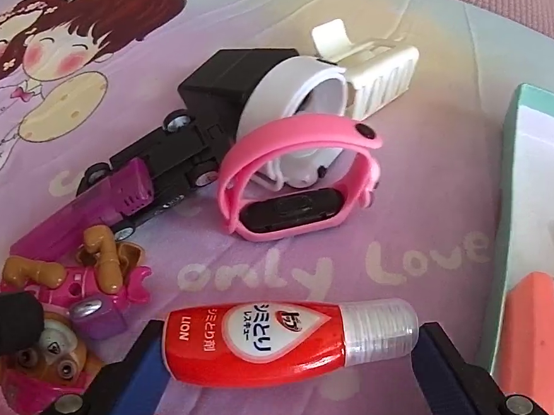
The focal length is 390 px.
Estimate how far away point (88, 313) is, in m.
0.119
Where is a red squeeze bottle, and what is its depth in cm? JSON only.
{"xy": [270, 342], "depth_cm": 10.2}
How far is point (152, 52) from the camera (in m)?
0.229
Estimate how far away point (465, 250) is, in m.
0.150
